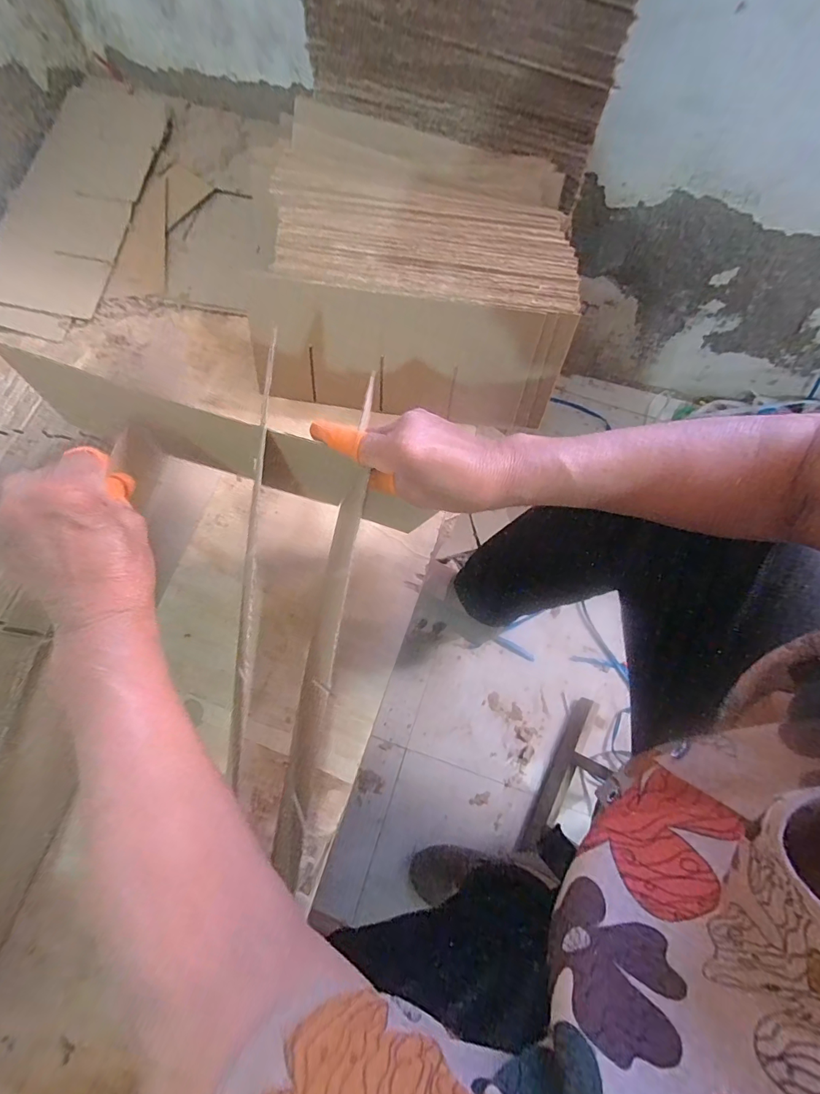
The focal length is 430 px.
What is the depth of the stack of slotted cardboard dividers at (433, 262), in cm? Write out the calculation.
Opposite edges: (252, 281), (579, 279)
True size ≈ 38.9 cm
Size in pixels = sqrt((579 - 252)^2 + (281 - 279)^2) = 327 px
Depth = focal length * true size / size in pixels = 430 * 38.9 / 327 = 51.2 cm
